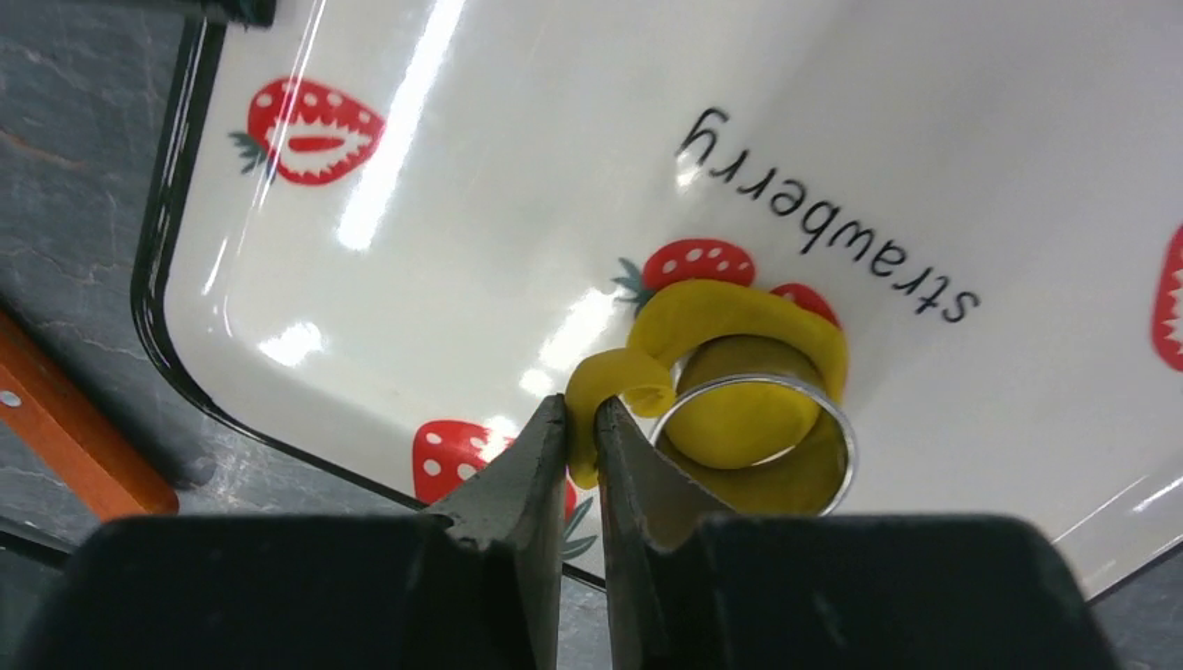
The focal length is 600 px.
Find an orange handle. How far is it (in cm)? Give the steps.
Location: (50, 415)
Edges: (41, 456), (93, 406)
Size in the image = sqrt((93 - 41)**2 + (456 - 406)**2) = 72 px
Actual size ~ 2.5 cm
Depth = focal length * actual size / size in the image = 600 * 2.5 / 72 = 20.8 cm
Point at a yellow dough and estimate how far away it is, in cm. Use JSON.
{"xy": [701, 310], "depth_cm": 18.7}
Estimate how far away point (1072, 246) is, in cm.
17.8
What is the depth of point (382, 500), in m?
0.25
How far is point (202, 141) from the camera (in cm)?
17.4
